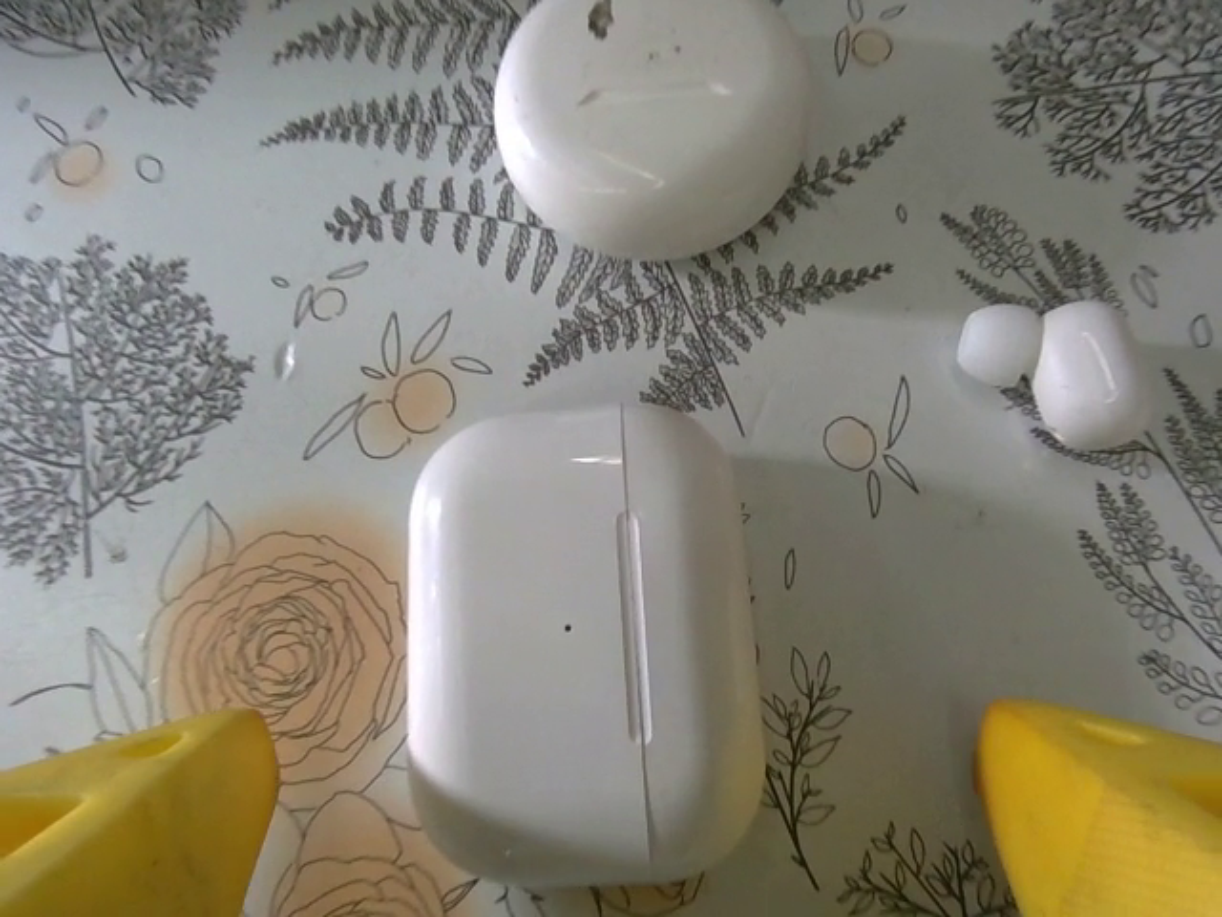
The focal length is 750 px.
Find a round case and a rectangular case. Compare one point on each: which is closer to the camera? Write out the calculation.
Round case: at (650, 115), depth ≈ 10.6 cm
Rectangular case: at (583, 660), depth ≈ 8.5 cm
Comparison: 8.5 < 10.6
Closer to the camera: rectangular case
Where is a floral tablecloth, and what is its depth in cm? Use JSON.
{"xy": [172, 344], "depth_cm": 12.4}
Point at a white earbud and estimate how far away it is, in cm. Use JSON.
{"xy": [1060, 373], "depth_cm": 10.2}
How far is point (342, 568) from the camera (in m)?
0.113
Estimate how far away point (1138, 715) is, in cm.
10.2
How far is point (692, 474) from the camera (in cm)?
9.2
